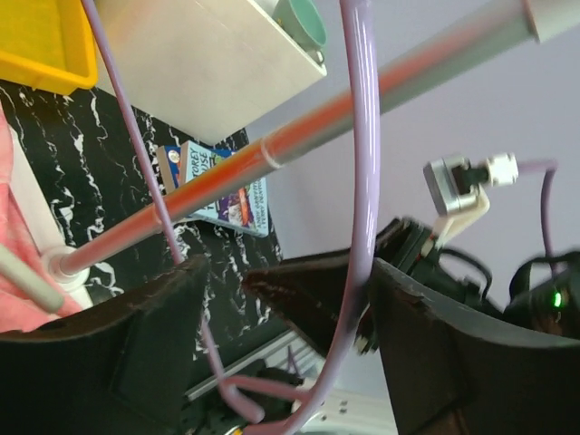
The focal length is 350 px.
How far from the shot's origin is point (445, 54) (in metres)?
0.143

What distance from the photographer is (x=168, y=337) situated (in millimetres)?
105

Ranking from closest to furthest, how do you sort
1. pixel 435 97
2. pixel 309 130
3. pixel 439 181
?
1. pixel 309 130
2. pixel 439 181
3. pixel 435 97

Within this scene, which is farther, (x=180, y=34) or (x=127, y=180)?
(x=127, y=180)

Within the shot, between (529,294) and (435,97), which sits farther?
(435,97)

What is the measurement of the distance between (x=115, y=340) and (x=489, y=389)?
0.238ft

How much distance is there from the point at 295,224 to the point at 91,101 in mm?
472

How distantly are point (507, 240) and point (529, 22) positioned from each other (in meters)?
0.553

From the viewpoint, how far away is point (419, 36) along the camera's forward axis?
0.643 meters

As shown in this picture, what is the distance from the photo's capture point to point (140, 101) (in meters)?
0.589

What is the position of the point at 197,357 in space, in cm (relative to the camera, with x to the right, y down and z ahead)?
(-14.9, 21.6, 55.7)

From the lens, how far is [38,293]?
35.3 cm

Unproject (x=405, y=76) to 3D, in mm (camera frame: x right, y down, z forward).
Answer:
(50, -63, 153)

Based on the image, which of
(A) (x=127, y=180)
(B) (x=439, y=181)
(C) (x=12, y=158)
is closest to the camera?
(B) (x=439, y=181)

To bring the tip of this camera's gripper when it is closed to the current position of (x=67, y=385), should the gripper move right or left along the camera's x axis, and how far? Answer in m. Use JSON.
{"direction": "left", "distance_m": 0.035}

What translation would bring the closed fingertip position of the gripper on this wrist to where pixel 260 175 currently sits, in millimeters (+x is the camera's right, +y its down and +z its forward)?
(-17, -47, 66)

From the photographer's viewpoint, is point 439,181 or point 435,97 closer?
point 439,181

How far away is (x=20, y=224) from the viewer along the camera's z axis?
40.2 centimetres

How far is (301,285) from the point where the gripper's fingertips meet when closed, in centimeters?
8.3

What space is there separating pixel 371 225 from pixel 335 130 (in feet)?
0.218

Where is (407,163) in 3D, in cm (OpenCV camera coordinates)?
(22.2, -11.0, 67.4)

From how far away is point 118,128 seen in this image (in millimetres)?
561

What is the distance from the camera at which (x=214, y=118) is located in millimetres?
639

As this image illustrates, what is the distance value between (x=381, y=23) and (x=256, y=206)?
430 mm

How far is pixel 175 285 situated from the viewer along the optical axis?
0.111 m

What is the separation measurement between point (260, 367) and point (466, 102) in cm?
59.0

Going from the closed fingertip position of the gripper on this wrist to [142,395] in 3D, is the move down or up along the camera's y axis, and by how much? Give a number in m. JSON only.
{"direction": "down", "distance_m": 0.024}
